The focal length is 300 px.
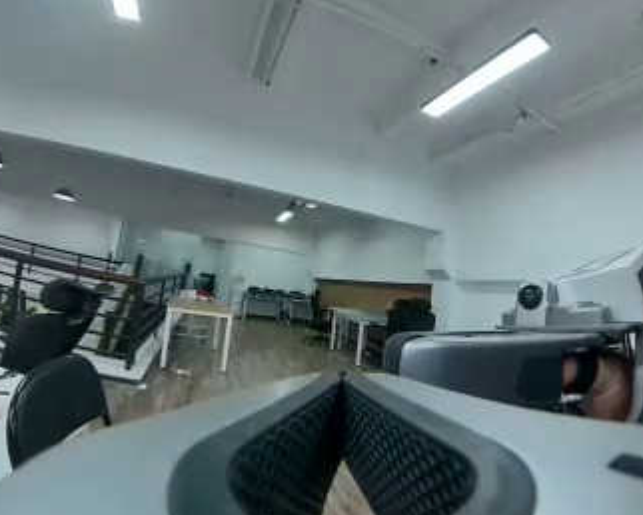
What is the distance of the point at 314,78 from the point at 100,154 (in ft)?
8.105

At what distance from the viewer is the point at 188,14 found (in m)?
2.297

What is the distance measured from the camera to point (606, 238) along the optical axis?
81.34 inches

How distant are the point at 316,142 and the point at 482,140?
2.040 metres

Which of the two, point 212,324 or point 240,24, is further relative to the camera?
point 212,324

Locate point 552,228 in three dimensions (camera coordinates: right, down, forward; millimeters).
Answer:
(2358, -253, 2583)

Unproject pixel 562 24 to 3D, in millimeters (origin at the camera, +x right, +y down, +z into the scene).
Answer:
(1850, -1754, 1490)

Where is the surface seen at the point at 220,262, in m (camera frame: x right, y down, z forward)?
(-2.141, 0.124, 6.236)

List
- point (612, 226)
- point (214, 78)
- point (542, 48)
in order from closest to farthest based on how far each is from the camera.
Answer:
1. point (542, 48)
2. point (612, 226)
3. point (214, 78)

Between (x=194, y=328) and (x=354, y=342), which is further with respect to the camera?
(x=354, y=342)

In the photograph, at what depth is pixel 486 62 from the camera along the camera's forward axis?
167.4cm

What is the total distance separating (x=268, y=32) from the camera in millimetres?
2428

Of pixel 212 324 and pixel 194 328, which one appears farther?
pixel 212 324

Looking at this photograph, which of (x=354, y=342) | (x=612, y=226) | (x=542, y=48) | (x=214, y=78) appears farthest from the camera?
(x=354, y=342)

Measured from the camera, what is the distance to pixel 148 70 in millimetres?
2708

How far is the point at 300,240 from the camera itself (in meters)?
6.147

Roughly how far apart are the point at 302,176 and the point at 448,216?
213.1 centimetres

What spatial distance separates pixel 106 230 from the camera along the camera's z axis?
609.0cm

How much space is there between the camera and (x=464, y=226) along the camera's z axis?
3.722 m

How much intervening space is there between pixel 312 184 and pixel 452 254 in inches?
82.52

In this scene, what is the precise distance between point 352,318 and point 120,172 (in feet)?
17.263

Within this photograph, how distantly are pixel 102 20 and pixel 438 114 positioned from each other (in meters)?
3.725

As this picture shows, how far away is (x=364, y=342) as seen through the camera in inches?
213.09
